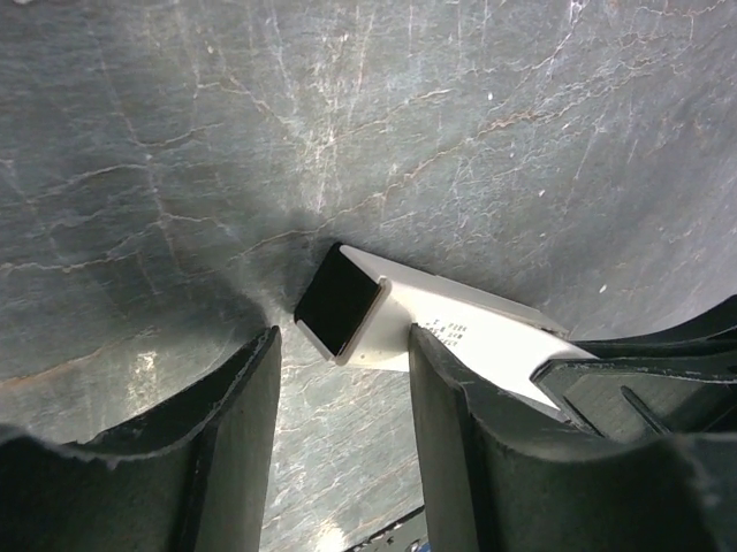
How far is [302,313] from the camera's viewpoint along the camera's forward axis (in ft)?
0.490

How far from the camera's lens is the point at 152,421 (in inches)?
3.11

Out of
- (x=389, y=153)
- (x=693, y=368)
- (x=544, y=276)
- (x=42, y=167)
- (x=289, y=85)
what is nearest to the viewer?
(x=42, y=167)

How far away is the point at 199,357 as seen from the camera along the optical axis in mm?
137

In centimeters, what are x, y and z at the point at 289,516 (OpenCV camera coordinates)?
(-3.5, 10.8, 21.9)

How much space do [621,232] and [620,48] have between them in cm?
12.3

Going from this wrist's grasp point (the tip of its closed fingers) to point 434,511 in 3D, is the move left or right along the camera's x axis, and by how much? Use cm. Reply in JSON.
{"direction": "right", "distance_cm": 2.1}

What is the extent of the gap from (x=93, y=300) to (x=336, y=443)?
130mm

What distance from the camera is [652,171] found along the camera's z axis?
0.263 m

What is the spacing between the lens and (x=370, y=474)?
0.247 meters

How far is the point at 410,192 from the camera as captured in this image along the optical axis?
0.509ft

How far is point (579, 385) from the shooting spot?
206mm

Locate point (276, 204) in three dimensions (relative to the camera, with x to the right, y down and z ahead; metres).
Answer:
(-0.023, -0.018, 0.126)

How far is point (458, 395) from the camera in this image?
0.093 meters

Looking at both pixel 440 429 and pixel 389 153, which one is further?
pixel 389 153

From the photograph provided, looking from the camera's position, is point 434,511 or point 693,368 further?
point 693,368

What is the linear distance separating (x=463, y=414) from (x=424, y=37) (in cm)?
9.5

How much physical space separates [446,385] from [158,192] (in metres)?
0.073

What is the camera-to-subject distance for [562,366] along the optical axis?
20.5 centimetres

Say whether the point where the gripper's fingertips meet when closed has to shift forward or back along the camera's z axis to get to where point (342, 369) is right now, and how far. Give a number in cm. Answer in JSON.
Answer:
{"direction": "forward", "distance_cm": 3.5}

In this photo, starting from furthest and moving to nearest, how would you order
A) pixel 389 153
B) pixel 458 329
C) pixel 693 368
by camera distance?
pixel 693 368
pixel 458 329
pixel 389 153

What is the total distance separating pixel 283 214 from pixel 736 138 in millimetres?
319

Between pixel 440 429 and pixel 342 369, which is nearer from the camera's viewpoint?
pixel 440 429

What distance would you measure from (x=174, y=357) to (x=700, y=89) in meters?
0.266

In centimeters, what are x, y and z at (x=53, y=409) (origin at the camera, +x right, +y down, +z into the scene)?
(-7.7, 3.3, 11.7)

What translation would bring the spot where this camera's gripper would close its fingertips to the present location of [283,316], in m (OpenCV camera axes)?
(-0.018, -0.007, 0.000)

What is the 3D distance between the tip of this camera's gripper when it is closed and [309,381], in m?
0.034
